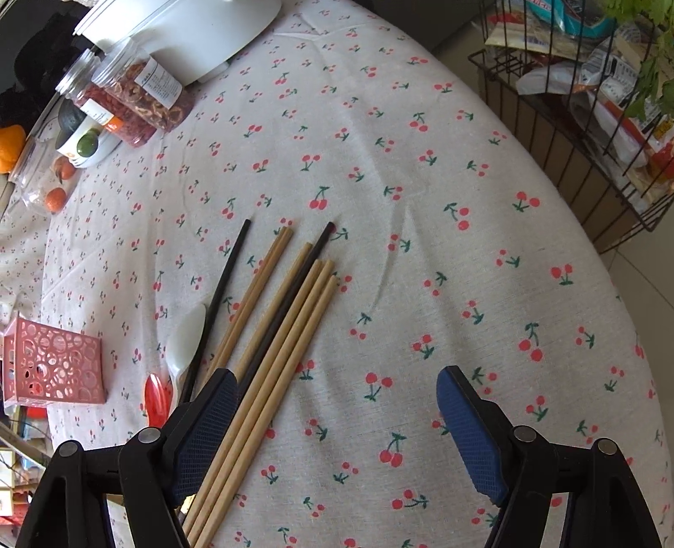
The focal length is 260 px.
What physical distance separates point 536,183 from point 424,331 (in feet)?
0.365

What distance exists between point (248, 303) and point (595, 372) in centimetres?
20.5

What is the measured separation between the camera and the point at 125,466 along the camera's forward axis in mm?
60

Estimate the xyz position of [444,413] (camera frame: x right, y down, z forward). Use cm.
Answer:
(4.0, 4.9, 10.5)

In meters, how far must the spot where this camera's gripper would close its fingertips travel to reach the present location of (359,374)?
0.033

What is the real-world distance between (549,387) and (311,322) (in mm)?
132

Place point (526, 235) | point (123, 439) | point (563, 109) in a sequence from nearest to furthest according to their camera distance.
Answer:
point (526, 235)
point (123, 439)
point (563, 109)

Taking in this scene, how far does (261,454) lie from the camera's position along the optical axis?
16.4 centimetres

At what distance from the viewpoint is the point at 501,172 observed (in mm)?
158

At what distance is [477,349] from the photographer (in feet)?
0.462

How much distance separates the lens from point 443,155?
0.575ft

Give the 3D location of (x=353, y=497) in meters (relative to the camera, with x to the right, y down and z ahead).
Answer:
(0.008, 0.114, 0.139)

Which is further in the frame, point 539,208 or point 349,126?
point 349,126

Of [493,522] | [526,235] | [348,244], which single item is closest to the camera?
[493,522]

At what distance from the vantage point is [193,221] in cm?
23.5

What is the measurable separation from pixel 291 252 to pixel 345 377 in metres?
0.084

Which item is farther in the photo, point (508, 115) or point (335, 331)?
point (508, 115)

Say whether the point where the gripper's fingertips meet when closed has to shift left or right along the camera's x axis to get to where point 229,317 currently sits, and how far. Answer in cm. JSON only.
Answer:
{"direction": "left", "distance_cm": 7.3}

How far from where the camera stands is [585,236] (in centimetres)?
13.6

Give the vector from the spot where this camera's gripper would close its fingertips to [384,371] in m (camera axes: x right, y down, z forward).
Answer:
(0.023, 0.009, 0.026)

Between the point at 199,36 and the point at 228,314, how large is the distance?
0.296 meters

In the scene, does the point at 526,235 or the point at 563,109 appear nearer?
the point at 526,235

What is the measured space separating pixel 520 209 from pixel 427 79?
0.423ft

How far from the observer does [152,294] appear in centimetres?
23.1

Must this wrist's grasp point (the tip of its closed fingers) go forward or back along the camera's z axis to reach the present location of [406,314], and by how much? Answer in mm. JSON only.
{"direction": "forward", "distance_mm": 30}

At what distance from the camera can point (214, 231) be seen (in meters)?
0.223

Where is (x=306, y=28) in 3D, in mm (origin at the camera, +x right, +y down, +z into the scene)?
(-37, -293, 267)
